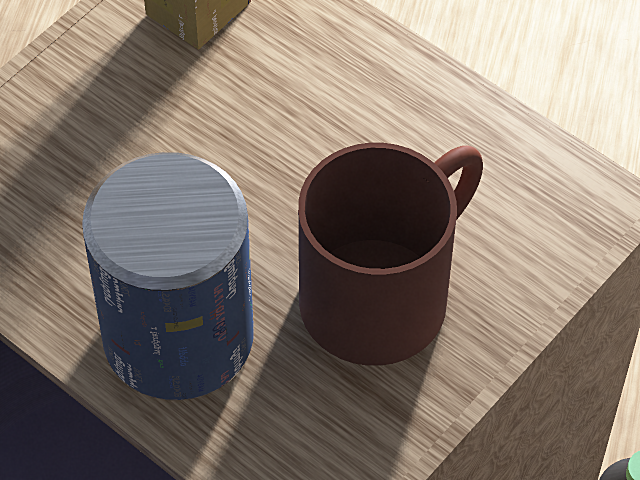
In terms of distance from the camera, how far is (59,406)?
111.3 cm

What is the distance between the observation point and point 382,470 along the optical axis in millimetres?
933

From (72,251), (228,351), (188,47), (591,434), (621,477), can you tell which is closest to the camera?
(228,351)

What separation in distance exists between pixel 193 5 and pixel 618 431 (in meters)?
0.73

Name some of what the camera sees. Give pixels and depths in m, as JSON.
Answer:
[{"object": "can", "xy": [171, 274], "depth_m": 0.862}]

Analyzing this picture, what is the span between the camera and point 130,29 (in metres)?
1.08

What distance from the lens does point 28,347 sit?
969 millimetres

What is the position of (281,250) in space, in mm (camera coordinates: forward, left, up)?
(1000, 20, -5)

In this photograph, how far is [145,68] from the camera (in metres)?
1.06

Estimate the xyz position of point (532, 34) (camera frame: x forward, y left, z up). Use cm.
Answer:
(185.9, -20.0, 19.4)

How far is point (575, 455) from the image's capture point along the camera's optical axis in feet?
3.87

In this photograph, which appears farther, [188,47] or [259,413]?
[188,47]

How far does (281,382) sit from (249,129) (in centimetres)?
15.3

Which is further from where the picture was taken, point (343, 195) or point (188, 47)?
point (188, 47)

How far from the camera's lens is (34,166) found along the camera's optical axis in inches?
40.45

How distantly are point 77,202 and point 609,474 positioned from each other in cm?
60.7

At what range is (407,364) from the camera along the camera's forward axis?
0.96m
